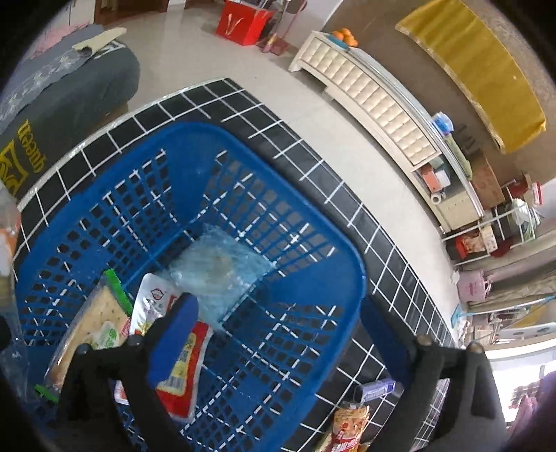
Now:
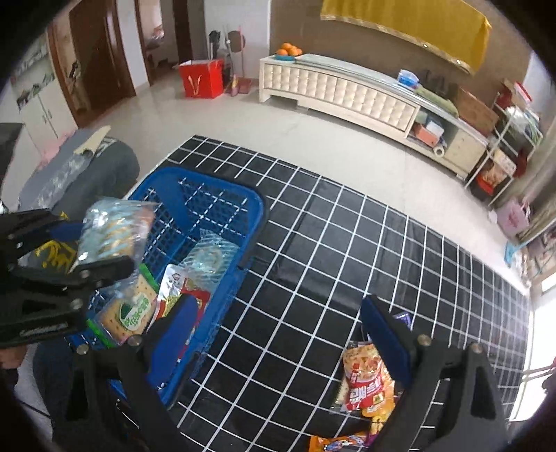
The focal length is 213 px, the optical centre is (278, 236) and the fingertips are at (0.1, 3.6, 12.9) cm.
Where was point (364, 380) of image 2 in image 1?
[348, 437]
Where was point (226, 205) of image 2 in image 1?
[247, 197]
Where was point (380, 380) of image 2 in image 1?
[358, 436]
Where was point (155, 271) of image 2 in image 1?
[127, 275]
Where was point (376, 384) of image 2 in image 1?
[356, 440]
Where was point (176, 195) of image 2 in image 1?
[197, 169]
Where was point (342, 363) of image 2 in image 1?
[331, 419]
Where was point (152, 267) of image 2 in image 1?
[123, 271]
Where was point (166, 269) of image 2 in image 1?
[143, 280]
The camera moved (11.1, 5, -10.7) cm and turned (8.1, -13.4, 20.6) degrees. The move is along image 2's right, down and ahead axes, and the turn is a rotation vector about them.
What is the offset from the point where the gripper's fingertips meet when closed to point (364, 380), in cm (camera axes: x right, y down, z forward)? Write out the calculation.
Match in image 1: (348, 437)
Lens distortion: too large to triangulate
Depth by eye ~ 21.1 cm
Right of the camera ~ 11.1 cm
Down from the camera ~ 18.4 cm
From the fingertips = (right, down, depth) - fingertips = (11.1, 18.4, 21.1) - (0.1, 3.6, 12.9) = (11.0, 14.8, 8.2) cm
If I closed now, would that point be between the fingertips? no
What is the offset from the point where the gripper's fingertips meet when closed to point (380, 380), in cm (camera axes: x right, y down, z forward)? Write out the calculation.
Match in image 1: (358, 436)
Lens distortion: too large to triangulate
Depth by eye ~ 21.4 cm
Right of the camera ~ 13.8 cm
Down from the camera ~ 19.4 cm
From the fingertips = (right, down, depth) - fingertips = (13.8, 19.4, 21.4) - (0.1, 3.6, 12.9) = (13.7, 15.8, 8.5) cm
If I closed now, would that point be between the fingertips? no
